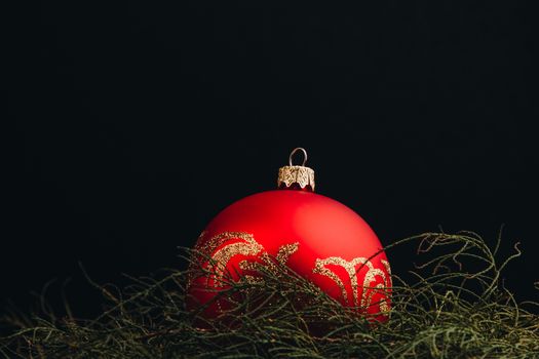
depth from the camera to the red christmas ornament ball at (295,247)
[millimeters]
Around 474 mm.
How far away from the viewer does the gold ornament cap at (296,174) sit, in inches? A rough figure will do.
It's 21 in away.
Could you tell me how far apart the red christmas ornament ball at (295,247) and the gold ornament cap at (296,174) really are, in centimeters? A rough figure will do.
Roughly 6 cm.
